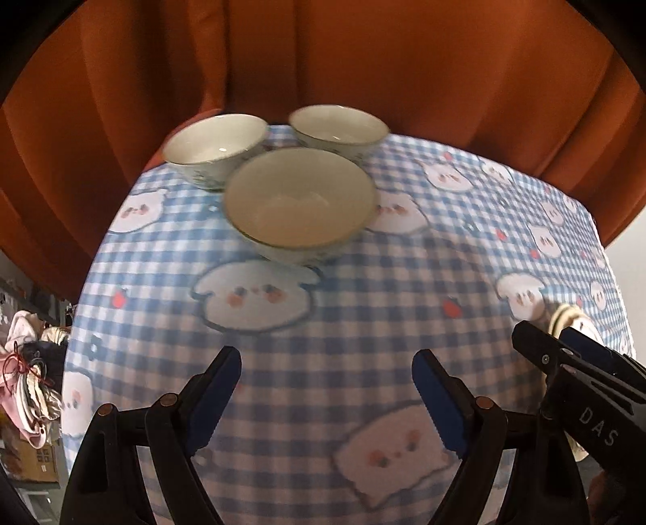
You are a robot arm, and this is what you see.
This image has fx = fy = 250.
### Please determine how far apart the point at (460, 370) and the checked tablecloth at (323, 323) are. Report lengths in m. Number only.
0.139

### At what distance from the camera does the point at (462, 273) appear in m? Number only.
0.255

### Quick one: depth of the checked tablecloth at (323, 323) in m? Number only.
0.212

### is the point at (479, 272) closer than 0.1 m to the camera
no

### Give an estimate of the distance between the point at (462, 273) and the point at (270, 409). Report lengths in m. Number only.
0.242

